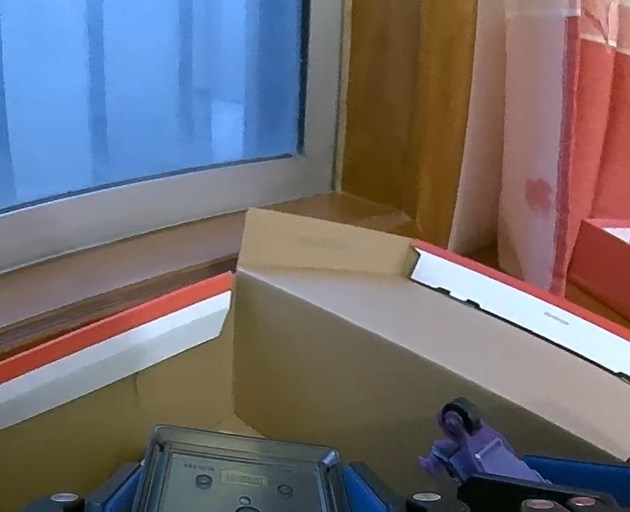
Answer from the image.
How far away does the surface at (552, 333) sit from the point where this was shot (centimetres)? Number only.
43.5

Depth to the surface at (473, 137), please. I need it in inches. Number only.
24.5

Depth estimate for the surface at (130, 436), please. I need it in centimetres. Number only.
29.8

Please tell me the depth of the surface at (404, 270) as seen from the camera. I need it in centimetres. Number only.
52.1

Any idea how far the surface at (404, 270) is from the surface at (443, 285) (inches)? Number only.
1.7

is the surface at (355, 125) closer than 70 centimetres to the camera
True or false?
true

